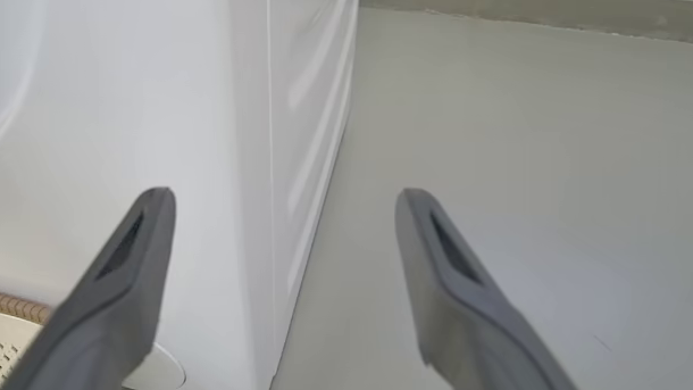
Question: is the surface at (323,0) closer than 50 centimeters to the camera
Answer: yes

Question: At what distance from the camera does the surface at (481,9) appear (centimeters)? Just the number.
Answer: 85.5

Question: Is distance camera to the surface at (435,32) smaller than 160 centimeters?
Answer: yes

